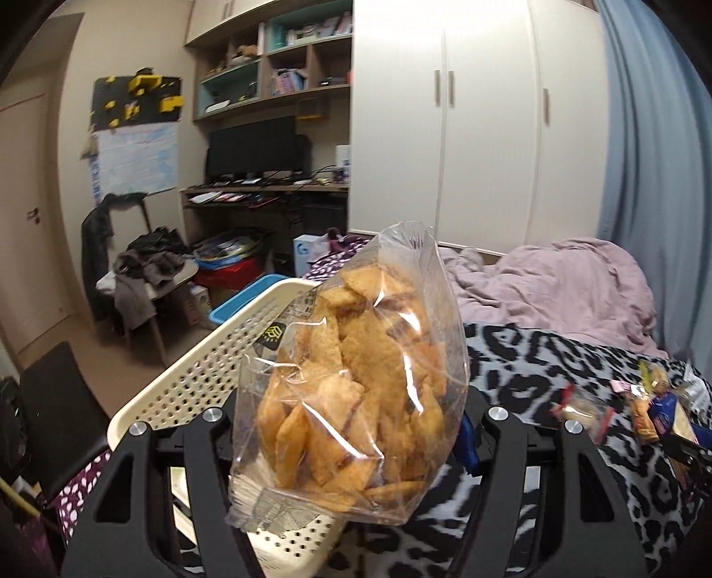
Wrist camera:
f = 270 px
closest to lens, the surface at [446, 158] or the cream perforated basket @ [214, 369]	cream perforated basket @ [214, 369]
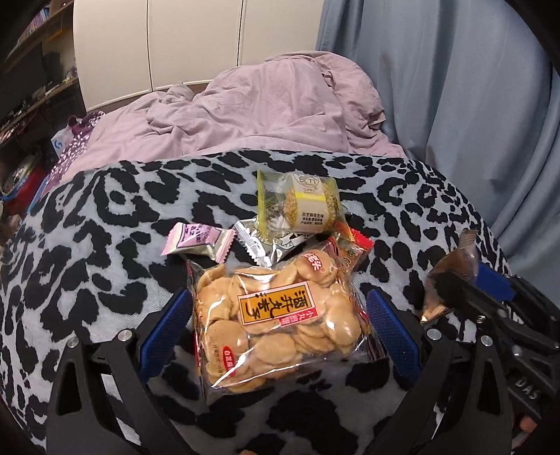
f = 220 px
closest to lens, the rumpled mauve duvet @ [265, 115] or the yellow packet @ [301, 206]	yellow packet
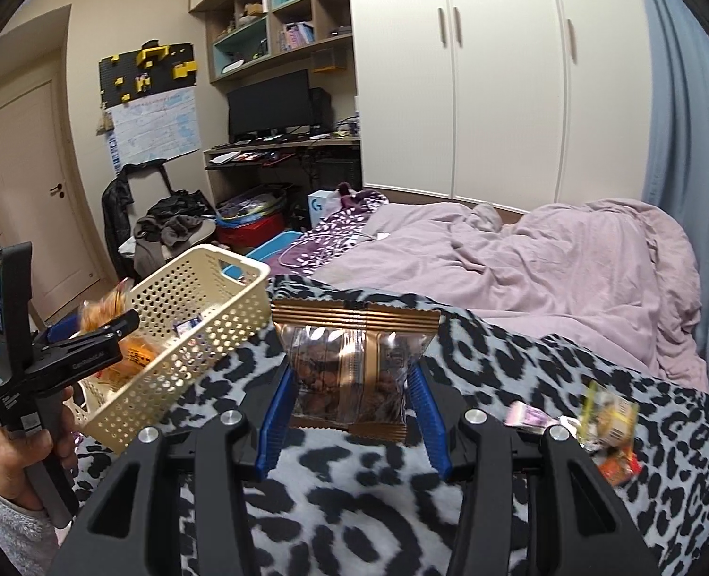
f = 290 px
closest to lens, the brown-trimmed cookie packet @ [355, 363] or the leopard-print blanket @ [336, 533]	brown-trimmed cookie packet
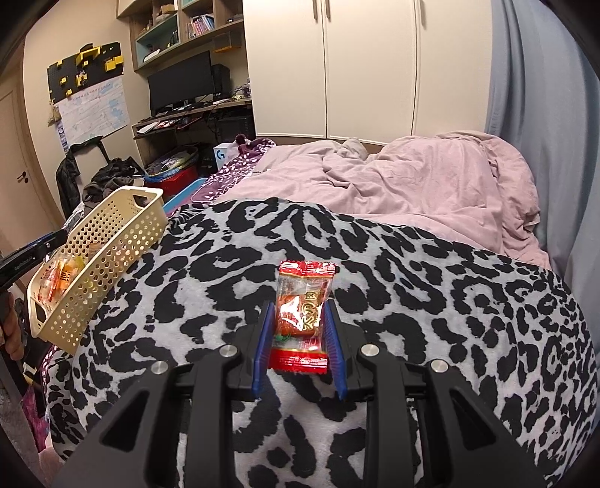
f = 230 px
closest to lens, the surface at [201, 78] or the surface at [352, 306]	surface at [352, 306]
